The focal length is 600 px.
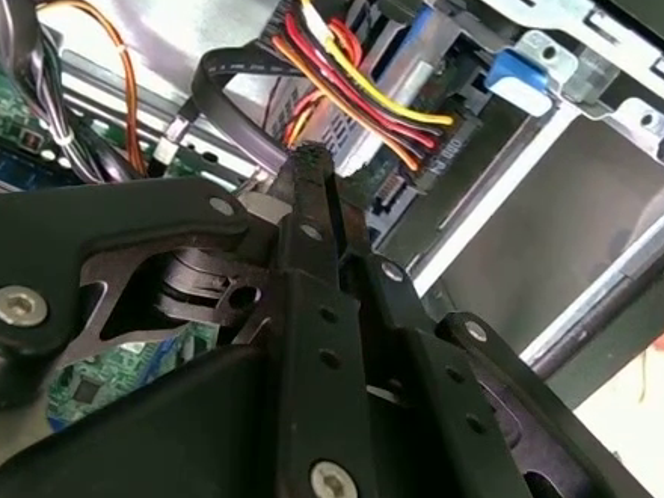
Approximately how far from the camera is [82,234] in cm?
8.3

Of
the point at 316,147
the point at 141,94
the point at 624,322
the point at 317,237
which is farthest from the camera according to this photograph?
the point at 141,94

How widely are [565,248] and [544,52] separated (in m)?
0.095

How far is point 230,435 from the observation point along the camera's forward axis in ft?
0.236

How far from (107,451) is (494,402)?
72mm

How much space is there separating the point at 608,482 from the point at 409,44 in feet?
0.426

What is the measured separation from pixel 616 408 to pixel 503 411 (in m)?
0.382

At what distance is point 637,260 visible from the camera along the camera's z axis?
0.593ft

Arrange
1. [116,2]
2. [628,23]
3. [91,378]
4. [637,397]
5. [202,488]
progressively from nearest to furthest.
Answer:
[202,488] → [628,23] → [116,2] → [91,378] → [637,397]

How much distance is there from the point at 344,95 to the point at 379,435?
10.2 centimetres

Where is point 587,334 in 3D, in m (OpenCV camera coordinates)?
(0.077, 0.026, 0.189)

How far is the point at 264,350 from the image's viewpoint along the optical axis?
0.089 meters

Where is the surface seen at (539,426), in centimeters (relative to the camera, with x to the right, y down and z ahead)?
(3.5, 3.0, 10.5)

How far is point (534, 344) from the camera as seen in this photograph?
0.197 m

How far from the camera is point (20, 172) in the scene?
0.280m

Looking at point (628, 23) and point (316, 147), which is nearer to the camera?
point (628, 23)

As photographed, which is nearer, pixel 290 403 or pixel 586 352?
pixel 290 403

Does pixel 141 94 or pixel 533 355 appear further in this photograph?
pixel 141 94

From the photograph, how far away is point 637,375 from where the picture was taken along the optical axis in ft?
1.371

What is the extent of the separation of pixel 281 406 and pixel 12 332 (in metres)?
0.032

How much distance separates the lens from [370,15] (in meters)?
0.228

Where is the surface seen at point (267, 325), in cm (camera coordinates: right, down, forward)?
(-1.0, 1.2, 9.4)

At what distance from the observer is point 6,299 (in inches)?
2.63
